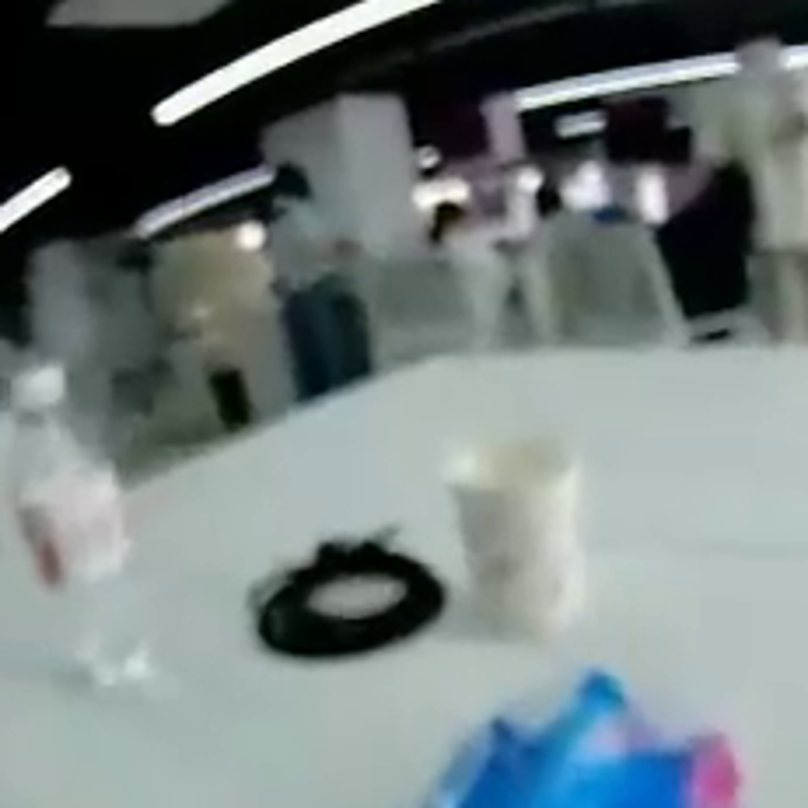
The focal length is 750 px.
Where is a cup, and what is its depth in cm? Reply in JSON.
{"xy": [526, 550], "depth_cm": 34.3}
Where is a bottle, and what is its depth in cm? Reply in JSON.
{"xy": [68, 491], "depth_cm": 34.6}
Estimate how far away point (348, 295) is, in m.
3.36
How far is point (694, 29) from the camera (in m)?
4.24
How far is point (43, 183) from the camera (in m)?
4.39
